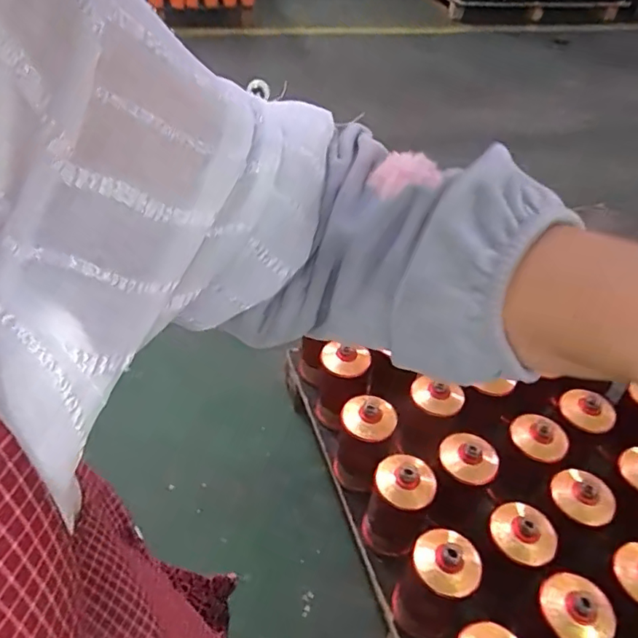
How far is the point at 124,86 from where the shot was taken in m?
0.168

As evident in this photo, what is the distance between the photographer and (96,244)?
170mm

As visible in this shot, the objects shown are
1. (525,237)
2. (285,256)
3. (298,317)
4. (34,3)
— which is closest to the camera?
(34,3)

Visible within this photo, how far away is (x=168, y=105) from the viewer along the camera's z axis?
0.607ft

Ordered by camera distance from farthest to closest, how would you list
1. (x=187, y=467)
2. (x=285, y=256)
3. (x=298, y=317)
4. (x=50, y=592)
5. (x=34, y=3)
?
(x=187, y=467)
(x=298, y=317)
(x=285, y=256)
(x=50, y=592)
(x=34, y=3)

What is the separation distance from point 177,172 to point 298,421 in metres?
0.974

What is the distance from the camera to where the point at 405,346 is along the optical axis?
245 millimetres

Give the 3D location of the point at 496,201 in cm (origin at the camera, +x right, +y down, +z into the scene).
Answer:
(6.9, -4.6, 20.7)

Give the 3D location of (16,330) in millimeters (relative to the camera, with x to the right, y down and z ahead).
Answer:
(-89, 3, 157)

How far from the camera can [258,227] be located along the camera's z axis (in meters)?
0.224

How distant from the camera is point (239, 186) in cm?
21.5

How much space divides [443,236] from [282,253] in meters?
0.071

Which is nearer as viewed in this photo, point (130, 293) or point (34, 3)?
point (34, 3)

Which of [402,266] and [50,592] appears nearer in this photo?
[50,592]

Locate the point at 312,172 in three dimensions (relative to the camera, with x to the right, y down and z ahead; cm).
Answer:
(-0.3, -6.6, 24.3)

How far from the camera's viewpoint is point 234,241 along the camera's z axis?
22.1 cm

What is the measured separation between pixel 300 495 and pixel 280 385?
0.774 feet

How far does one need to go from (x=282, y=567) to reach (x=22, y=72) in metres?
0.957

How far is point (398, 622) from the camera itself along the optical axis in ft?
2.552

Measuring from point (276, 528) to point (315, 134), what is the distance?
0.891 metres

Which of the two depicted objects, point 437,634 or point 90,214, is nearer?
point 90,214

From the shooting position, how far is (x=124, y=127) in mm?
173

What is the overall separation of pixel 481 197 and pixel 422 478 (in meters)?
0.658
